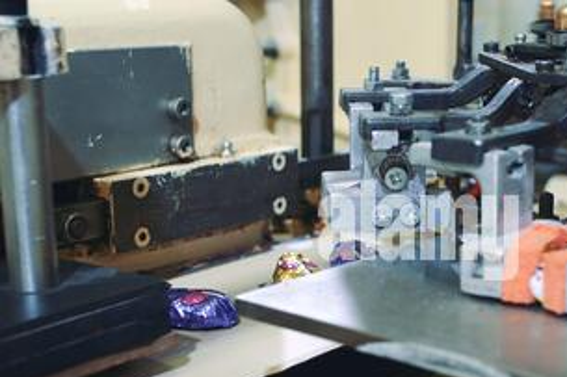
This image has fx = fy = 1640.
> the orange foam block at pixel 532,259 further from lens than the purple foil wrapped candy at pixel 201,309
No.
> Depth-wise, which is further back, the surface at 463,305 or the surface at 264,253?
surface at 264,253
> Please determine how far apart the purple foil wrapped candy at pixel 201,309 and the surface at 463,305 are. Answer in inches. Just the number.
8
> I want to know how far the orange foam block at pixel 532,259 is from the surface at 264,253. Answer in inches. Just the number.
13
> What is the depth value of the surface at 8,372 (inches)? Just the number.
29
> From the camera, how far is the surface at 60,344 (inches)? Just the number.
30
